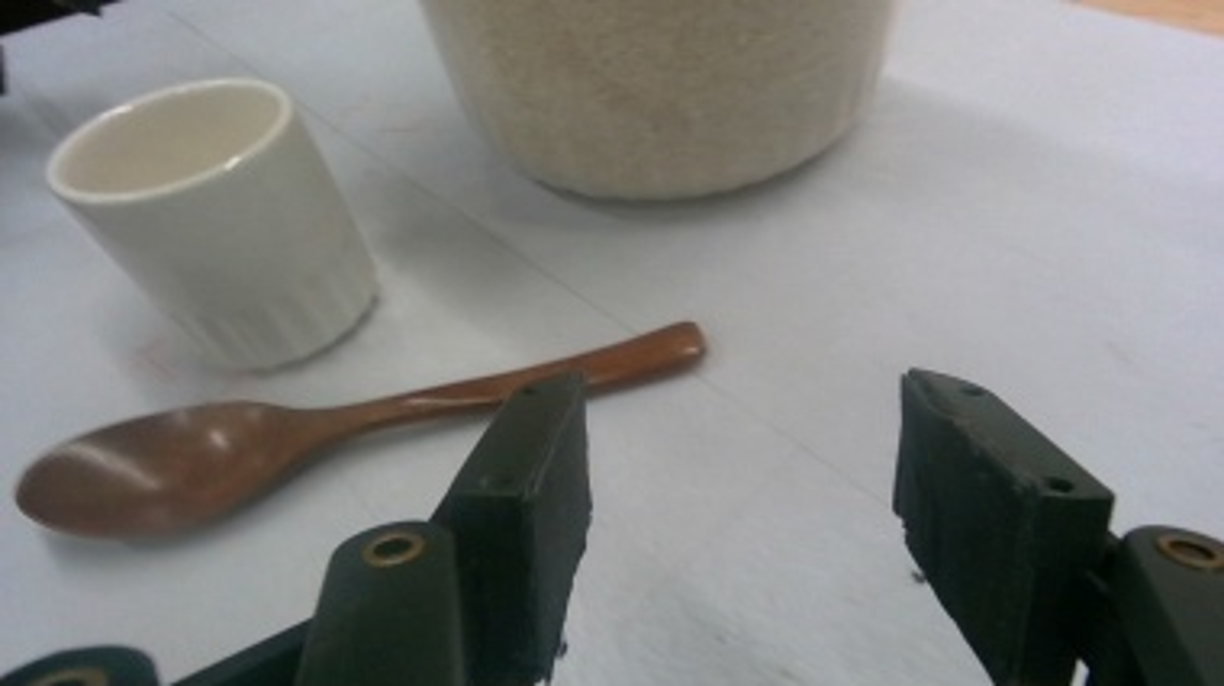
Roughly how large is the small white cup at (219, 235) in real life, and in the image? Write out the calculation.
Physical size ≈ 8.6 cm
Edge pixels: (147, 98), (285, 360)
Size in the image = √((285 - 147)² + (360 - 98)²) = 296 px
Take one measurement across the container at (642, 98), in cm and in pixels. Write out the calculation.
Physical size ≈ 14.4 cm
Edge pixels: (462, 99), (868, 99)
Size in the image = 868 - 462 = 406 px
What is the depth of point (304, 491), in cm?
19.3
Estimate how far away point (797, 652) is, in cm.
15.5
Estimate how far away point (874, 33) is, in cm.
23.3
